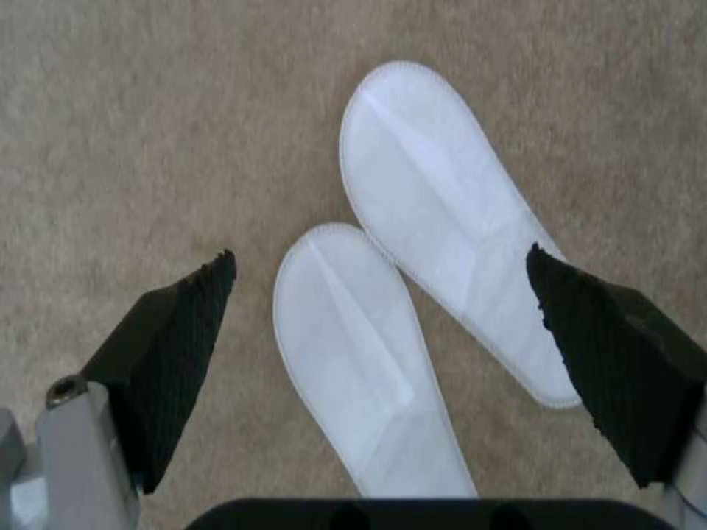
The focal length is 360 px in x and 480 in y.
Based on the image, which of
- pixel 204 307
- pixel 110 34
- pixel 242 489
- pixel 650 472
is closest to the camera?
pixel 650 472

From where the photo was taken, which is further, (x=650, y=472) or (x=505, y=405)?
(x=505, y=405)

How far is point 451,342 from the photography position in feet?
1.054

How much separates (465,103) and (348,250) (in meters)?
0.136

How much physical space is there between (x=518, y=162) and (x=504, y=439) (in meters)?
0.191

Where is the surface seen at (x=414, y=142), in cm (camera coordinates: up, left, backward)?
(7.5, -4.9, -29.4)

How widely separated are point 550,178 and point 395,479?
244mm

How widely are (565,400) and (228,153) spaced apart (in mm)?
334

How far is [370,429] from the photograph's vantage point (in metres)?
0.314

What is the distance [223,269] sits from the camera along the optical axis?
0.116m

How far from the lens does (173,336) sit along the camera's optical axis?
87 mm

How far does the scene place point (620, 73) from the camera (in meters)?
0.314

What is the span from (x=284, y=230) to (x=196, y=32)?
0.442 ft

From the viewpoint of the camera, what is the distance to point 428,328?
31.8cm

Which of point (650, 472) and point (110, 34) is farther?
point (110, 34)

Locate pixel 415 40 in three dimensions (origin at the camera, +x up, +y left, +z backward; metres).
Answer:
(0.139, -0.051, -0.296)

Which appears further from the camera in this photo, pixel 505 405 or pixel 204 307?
pixel 505 405

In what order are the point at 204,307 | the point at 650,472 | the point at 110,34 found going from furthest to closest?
the point at 110,34, the point at 204,307, the point at 650,472

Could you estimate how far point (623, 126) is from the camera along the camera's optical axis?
0.318 metres

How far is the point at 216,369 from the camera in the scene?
1.005 ft

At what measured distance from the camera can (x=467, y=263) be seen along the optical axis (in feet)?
1.010

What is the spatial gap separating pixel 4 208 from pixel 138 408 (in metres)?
0.317

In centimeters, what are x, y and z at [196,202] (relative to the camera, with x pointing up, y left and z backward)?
(3.8, 12.9, -29.3)
